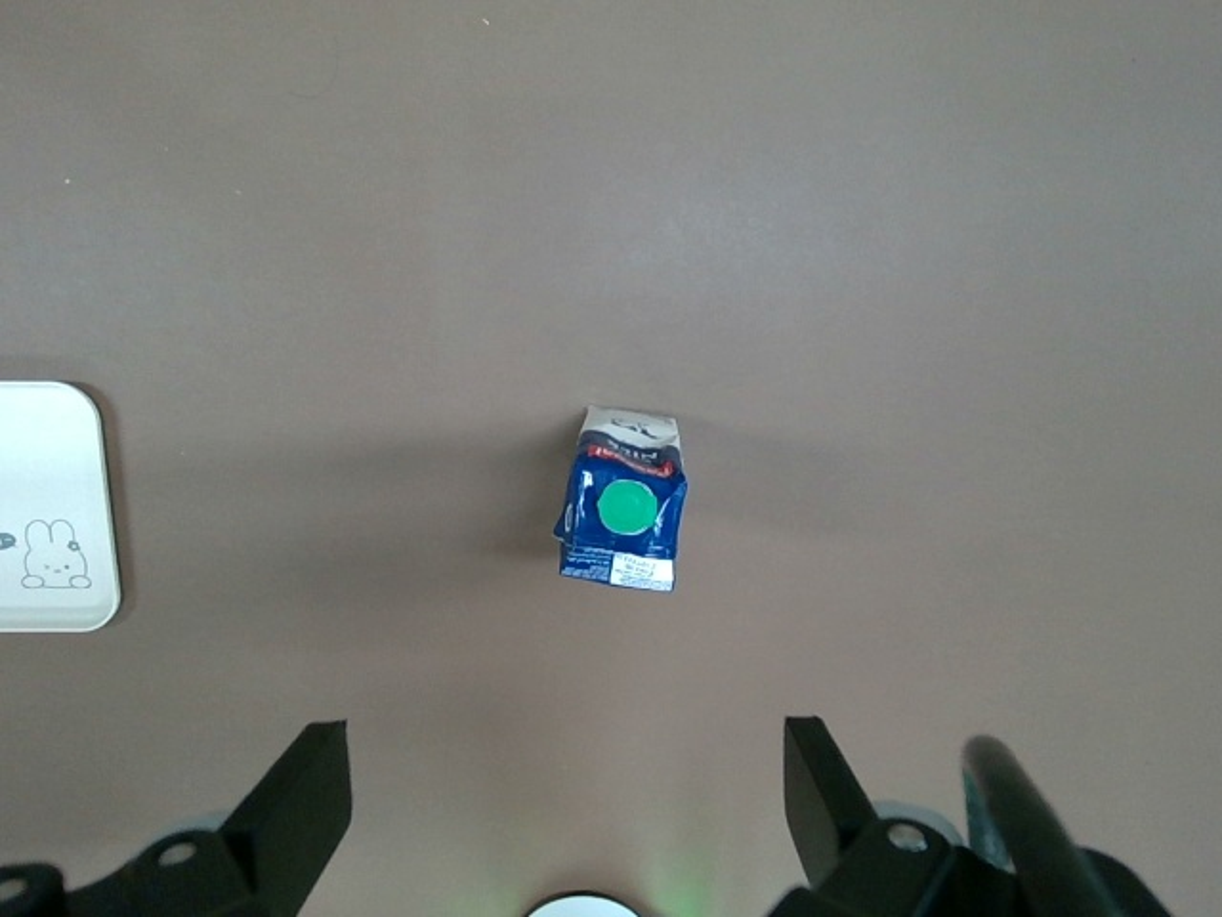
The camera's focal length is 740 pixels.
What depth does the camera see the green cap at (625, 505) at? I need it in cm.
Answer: 43.3 centimeters
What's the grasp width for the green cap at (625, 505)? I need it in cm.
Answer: 3.5 centimeters
